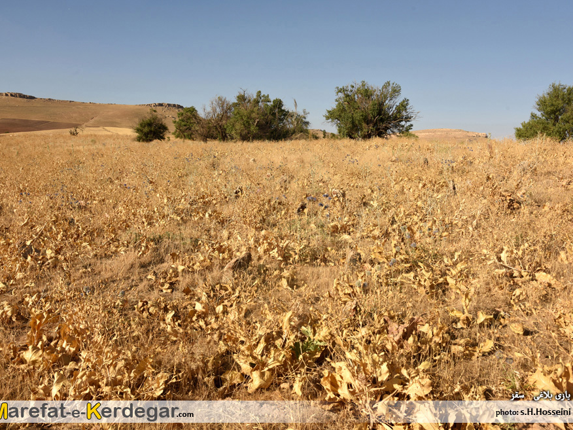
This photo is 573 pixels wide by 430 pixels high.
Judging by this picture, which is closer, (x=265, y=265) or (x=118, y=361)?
(x=118, y=361)

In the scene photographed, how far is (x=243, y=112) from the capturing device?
21961mm

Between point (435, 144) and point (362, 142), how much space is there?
3.38 metres

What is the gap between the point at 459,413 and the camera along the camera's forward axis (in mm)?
1683

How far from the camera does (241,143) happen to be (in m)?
14.4

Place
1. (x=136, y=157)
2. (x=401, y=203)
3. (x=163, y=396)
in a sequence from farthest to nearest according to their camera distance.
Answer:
(x=136, y=157) > (x=401, y=203) > (x=163, y=396)

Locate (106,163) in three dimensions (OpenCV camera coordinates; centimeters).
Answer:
(-524, -148, 877)

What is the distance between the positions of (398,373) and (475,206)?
11.9 feet

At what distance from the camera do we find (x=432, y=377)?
2025mm

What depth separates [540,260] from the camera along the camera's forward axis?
3314 millimetres

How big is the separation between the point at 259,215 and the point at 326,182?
199 centimetres

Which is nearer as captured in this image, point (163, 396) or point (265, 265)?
point (163, 396)

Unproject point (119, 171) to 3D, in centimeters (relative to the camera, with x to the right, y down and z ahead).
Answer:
(-439, -114, 793)

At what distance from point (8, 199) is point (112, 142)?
10691 millimetres

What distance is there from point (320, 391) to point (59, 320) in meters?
2.26

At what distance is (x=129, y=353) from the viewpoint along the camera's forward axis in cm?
207

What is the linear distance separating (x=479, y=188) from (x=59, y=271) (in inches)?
249

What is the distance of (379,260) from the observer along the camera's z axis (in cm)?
344

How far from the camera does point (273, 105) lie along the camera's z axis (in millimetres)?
24272

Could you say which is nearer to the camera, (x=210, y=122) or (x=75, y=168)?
(x=75, y=168)

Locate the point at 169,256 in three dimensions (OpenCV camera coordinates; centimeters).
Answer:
(-146, 52, 377)

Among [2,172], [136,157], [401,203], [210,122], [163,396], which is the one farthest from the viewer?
[210,122]

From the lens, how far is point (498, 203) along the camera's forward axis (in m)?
4.77
